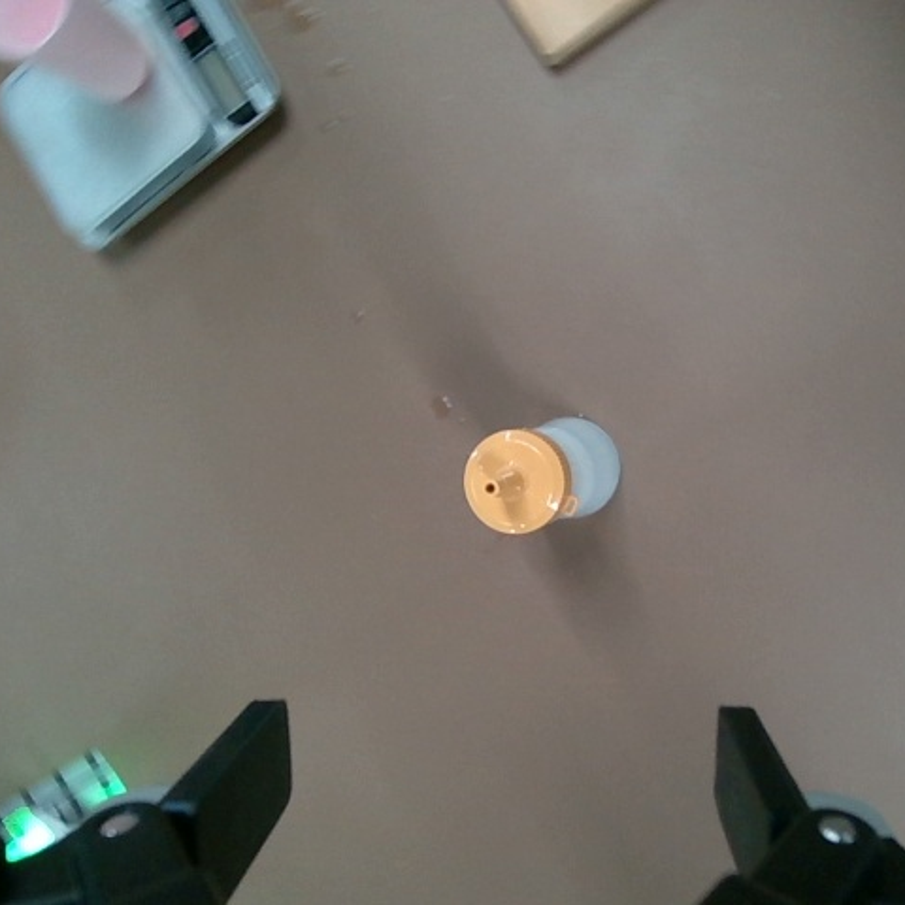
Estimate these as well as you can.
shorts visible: no
